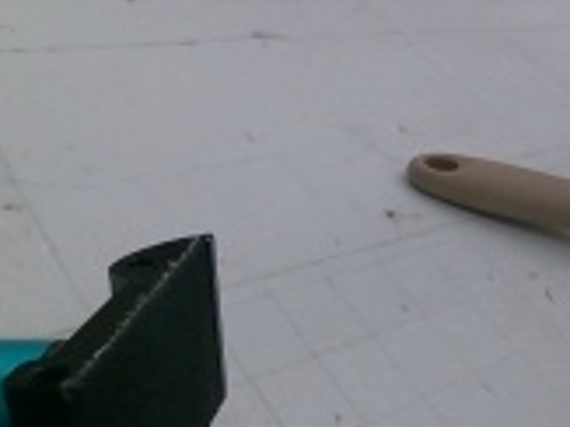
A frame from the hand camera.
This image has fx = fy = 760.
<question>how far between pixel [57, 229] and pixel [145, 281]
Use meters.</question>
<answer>0.149 meters</answer>
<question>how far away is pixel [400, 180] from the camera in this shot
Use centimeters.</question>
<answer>27.6 centimeters</answer>
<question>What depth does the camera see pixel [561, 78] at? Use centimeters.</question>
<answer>38.2 centimeters</answer>
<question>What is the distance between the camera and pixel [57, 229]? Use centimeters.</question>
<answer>22.0 centimeters</answer>
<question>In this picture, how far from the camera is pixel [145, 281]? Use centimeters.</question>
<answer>7.8 centimeters</answer>
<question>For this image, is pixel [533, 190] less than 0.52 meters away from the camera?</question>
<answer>yes</answer>
